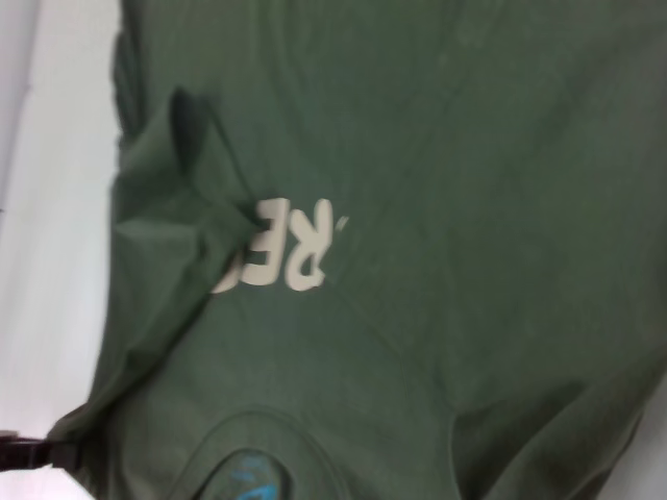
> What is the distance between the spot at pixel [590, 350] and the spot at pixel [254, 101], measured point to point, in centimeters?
28.3
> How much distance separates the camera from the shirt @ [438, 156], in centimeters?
29.7
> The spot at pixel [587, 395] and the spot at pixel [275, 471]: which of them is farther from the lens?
spot at pixel [275, 471]
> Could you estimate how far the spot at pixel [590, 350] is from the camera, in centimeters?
22.4
